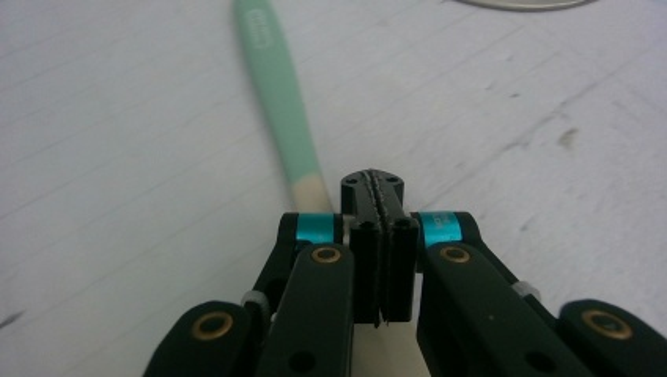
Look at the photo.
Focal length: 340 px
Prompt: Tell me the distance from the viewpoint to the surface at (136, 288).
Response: 0.109 m

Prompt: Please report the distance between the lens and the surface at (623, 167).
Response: 0.122 m

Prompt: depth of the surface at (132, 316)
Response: 0.105 m

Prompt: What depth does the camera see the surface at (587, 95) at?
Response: 0.136 m

